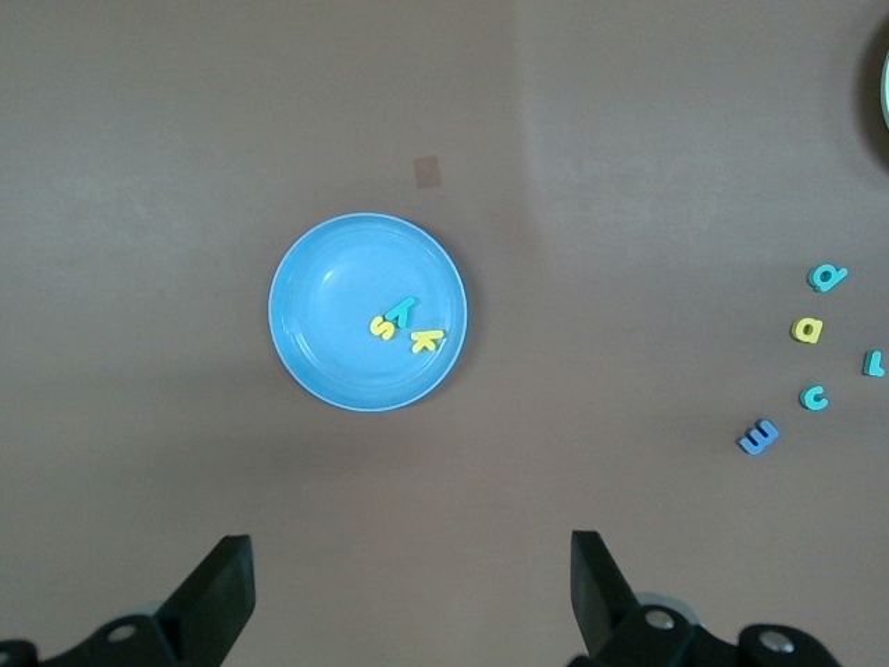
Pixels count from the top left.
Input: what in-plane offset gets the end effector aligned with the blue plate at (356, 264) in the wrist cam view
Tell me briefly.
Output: Roughly 8.4cm left and 10.4cm up.
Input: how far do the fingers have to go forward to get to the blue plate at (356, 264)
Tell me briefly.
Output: That'd be 39.0cm.
